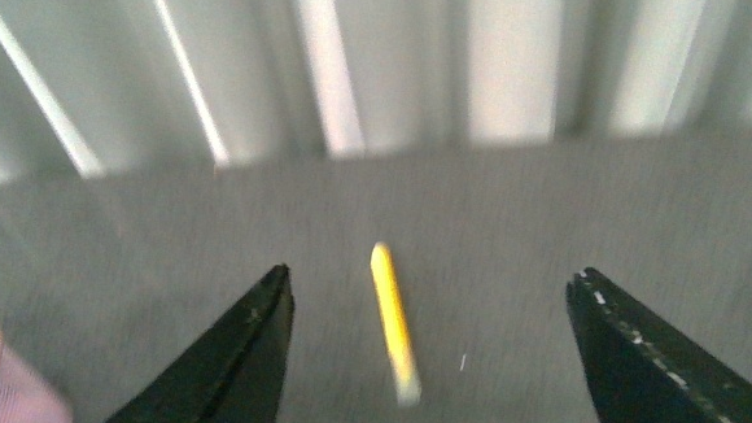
Before approaching the yellow marker at pixel (392, 322), how far must I move horizontally and vertically to be lined up? Slide 0.0 cm to the left and 22.9 cm down.
how far till the fingertips are even with the yellow marker at pixel (392, 322) 20.4 cm along the approach axis.
